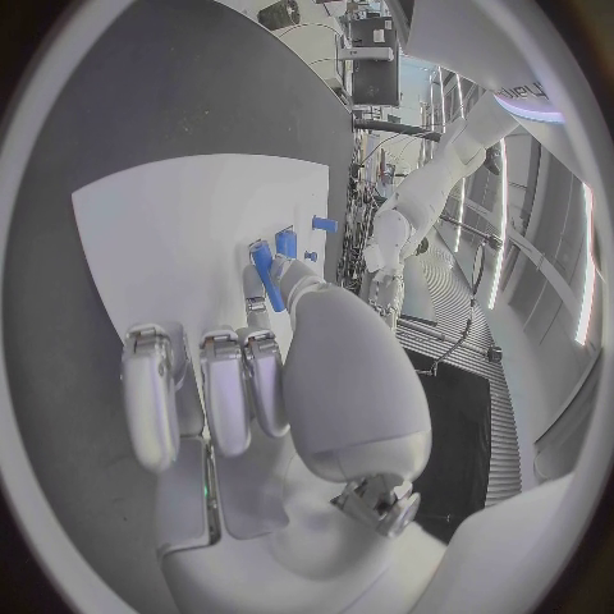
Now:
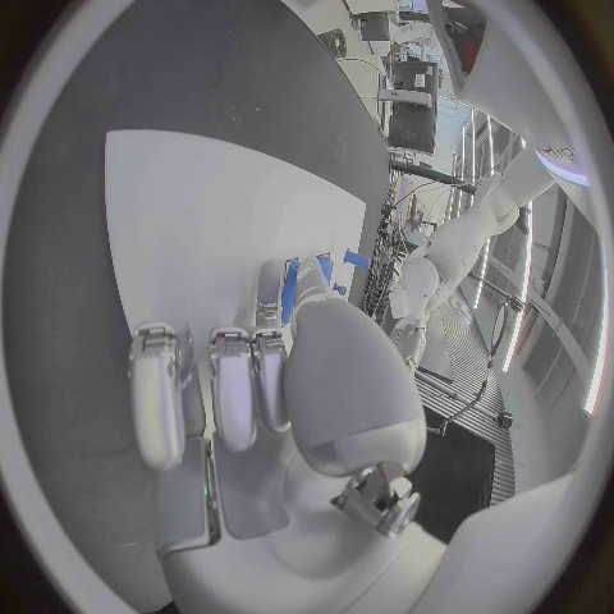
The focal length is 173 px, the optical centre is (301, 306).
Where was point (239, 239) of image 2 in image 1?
[209, 235]
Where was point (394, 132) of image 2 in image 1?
[357, 90]
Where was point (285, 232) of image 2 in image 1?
[250, 216]
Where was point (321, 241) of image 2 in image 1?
[285, 214]
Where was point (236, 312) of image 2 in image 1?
[216, 299]
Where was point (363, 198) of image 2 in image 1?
[326, 163]
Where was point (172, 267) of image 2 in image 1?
[156, 276]
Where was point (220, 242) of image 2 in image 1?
[193, 242]
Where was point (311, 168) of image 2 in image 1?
[267, 150]
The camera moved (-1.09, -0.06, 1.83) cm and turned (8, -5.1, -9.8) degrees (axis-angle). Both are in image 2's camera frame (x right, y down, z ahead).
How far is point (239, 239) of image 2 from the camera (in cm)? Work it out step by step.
Same point in image 1: (209, 235)
Lens distortion: too large to triangulate
Estimated depth: about 11.1 cm
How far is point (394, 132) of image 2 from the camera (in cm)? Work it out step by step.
Same point in image 1: (357, 90)
Lens distortion: too large to triangulate
Estimated depth: about 87.1 cm
